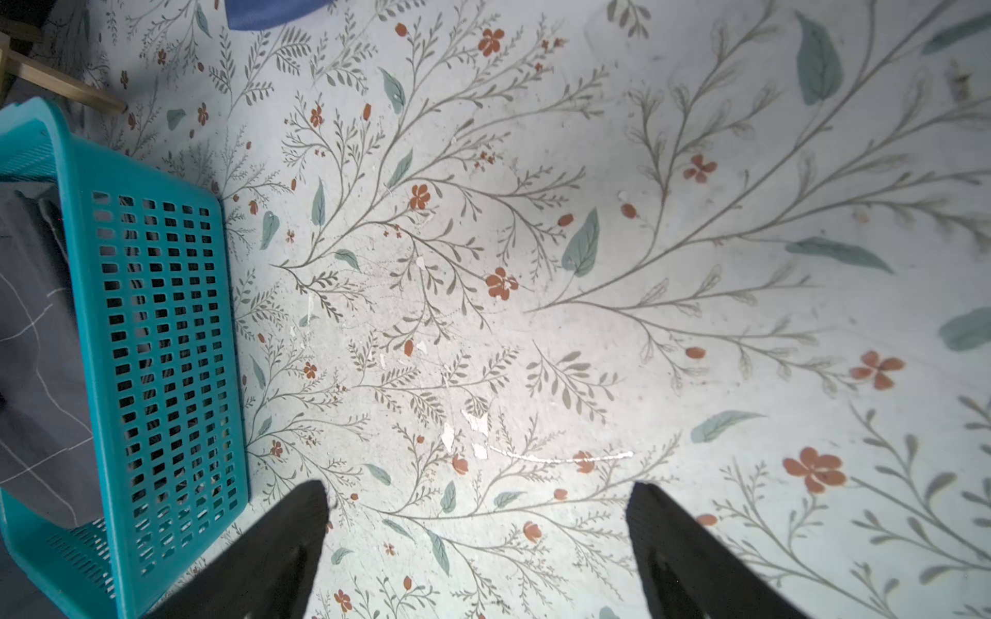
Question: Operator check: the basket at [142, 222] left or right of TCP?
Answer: left

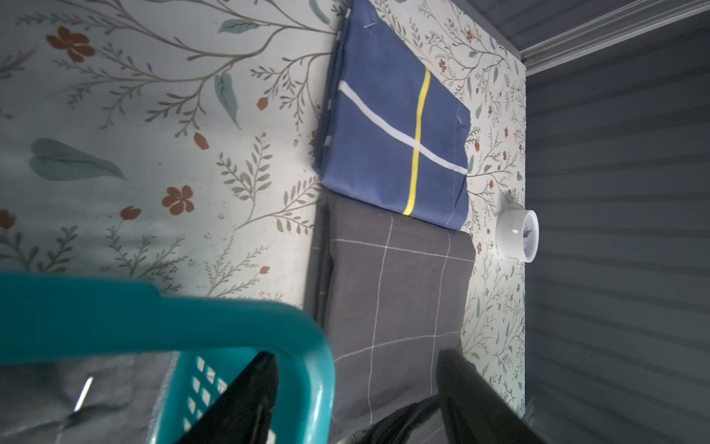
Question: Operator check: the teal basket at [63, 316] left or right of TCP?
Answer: left

